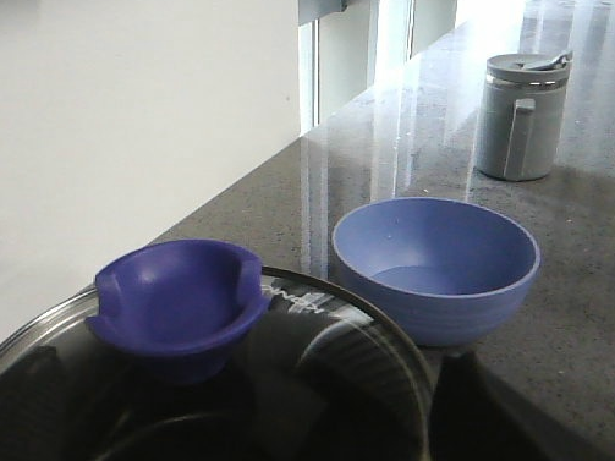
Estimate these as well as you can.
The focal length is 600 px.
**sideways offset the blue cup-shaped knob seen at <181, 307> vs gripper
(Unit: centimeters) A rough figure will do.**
2 to the left

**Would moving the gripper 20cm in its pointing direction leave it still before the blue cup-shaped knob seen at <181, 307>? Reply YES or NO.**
NO

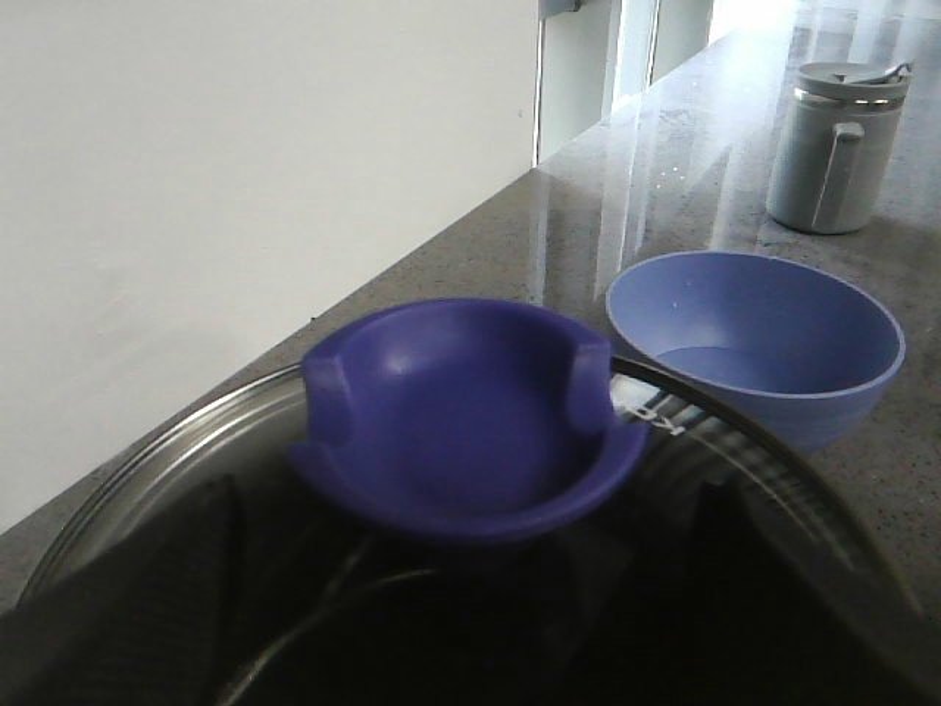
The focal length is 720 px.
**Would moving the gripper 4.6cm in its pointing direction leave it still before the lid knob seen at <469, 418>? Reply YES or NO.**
NO

